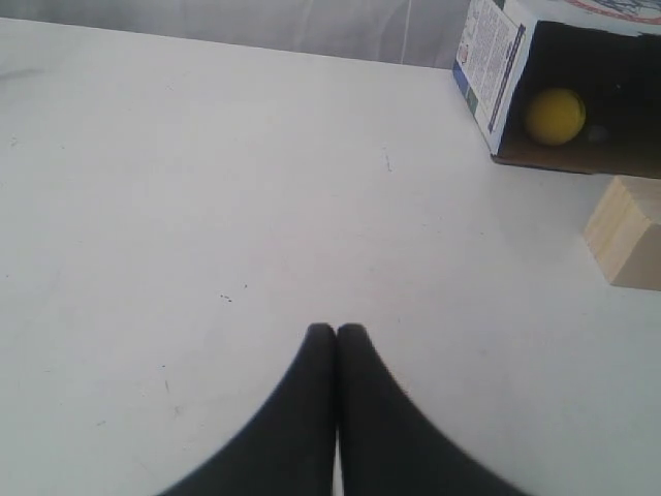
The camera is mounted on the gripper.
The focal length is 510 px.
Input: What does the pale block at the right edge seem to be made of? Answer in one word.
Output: Wood
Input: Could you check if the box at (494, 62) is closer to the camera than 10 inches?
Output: Nope
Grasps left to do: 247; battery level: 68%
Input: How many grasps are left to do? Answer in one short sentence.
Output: There are 247 grasps left to do.
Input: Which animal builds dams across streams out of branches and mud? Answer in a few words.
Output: The beaver
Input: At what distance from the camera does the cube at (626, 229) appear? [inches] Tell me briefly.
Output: Roughly 14.4 inches from the viewpoint.
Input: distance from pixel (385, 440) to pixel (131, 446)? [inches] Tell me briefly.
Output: Roughly 8.2 inches.
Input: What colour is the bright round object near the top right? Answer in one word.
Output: Yellow
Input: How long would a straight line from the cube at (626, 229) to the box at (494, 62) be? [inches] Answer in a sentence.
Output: It's about 8.6 inches.
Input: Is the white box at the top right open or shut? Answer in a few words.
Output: It is open
